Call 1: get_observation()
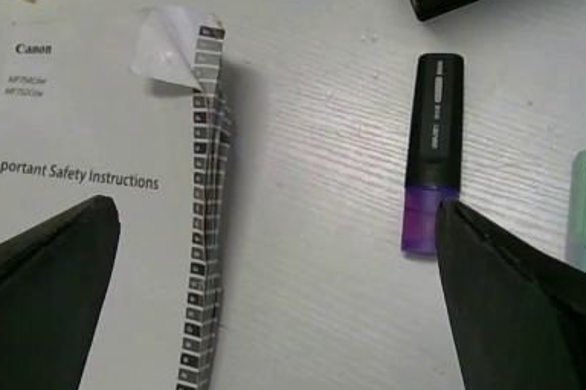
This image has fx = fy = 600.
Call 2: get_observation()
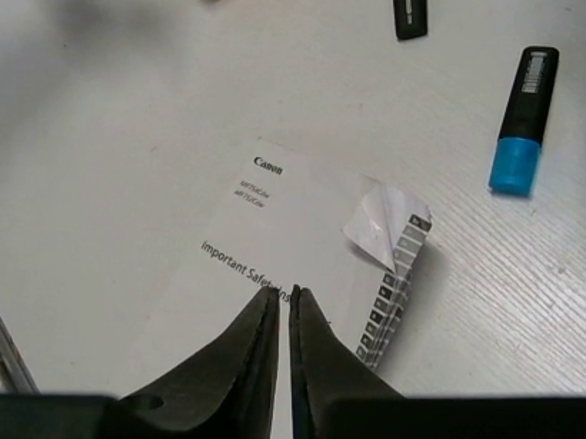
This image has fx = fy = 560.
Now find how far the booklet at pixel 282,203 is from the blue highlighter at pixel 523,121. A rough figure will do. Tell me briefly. Straight line: 174 mm.
